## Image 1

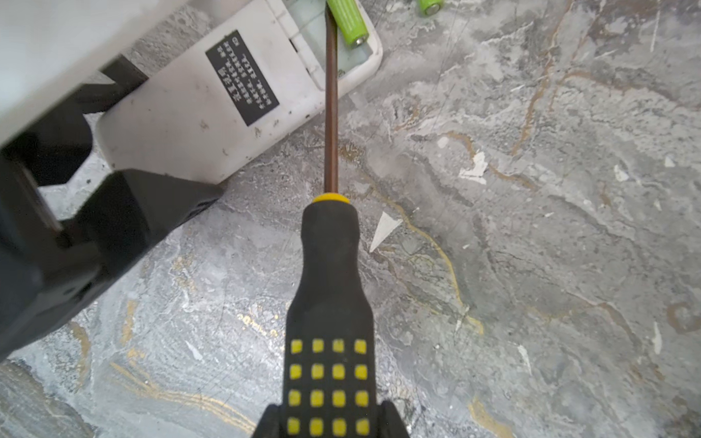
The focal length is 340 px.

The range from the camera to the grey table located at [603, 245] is 6.2 inches.
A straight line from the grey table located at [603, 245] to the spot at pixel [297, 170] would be 5.5 inches long.
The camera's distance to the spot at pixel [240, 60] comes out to 5.8 inches.
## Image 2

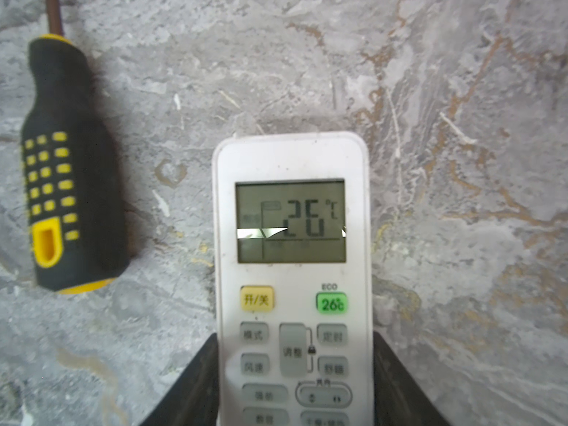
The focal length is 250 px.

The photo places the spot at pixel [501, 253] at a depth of 3.6 inches.
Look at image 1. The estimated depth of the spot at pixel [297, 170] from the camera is 6.5 inches.
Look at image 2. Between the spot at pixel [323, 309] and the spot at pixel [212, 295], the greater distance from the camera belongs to the spot at pixel [212, 295].
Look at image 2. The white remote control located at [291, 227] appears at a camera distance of 3.3 inches.
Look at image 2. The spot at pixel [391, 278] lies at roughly 3.8 inches from the camera.
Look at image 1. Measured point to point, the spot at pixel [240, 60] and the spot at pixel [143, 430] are 7.1 inches apart.
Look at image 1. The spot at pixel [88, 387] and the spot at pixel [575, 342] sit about 9.5 inches from each other.
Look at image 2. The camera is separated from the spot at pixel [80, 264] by 3.4 inches.
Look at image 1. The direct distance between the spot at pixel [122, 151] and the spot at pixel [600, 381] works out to 9.2 inches.
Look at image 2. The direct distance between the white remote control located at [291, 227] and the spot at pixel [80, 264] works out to 2.8 inches.
